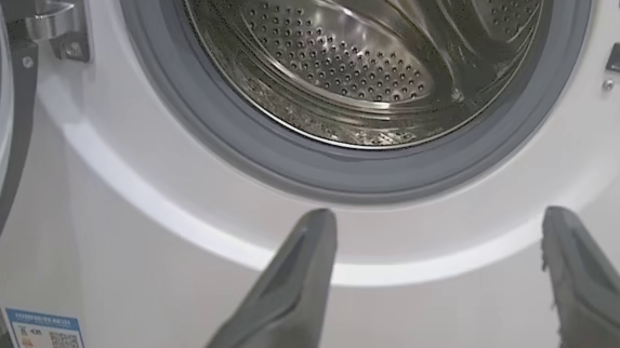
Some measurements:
[INFO] camera range to the surface at <344, 291>: 0.511 meters
[INFO] more distant of the surface at <68, 77> / the surface at <8, 243>: The surface at <8, 243>
[INFO] the surface at <68, 77> / the surface at <8, 243> distance: 0.178 meters
[INFO] camera depth of the surface at <96, 163>: 0.480 meters
